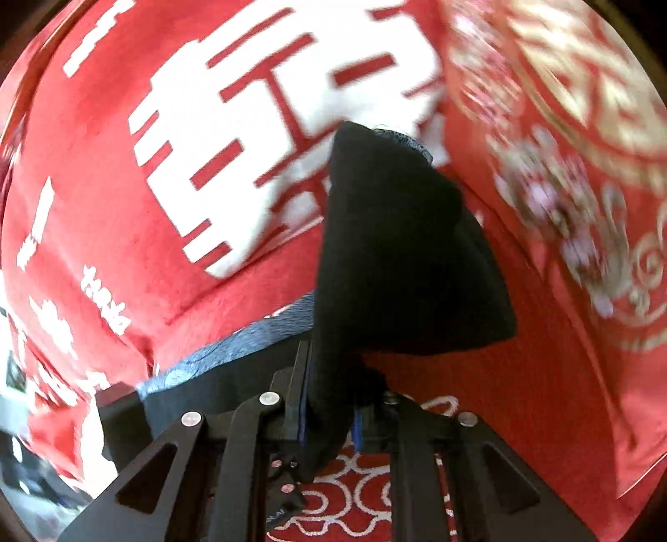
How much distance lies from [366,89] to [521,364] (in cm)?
26.8

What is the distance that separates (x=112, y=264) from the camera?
283mm

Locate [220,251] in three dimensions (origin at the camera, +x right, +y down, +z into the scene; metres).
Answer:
(-0.132, -0.040, 0.297)

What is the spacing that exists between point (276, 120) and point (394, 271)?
19.5 cm

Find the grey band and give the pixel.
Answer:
[400,140]

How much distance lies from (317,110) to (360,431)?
238 millimetres

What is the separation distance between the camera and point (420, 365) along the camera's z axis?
195 mm

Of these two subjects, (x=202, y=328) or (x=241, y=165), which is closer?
(x=241, y=165)

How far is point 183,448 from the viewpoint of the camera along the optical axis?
0.172 ft

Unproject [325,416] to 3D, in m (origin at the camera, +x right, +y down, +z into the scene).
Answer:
(-0.001, 0.050, 0.088)

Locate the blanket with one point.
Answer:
(104, 209)

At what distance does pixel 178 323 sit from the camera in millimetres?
394

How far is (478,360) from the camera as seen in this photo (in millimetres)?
171

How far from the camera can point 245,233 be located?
0.934 ft

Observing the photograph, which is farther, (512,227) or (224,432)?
(512,227)

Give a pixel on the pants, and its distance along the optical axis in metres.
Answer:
(396, 250), 0.088 metres

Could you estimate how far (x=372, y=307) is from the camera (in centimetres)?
9.1

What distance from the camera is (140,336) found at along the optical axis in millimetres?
405

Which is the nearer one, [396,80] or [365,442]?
[365,442]
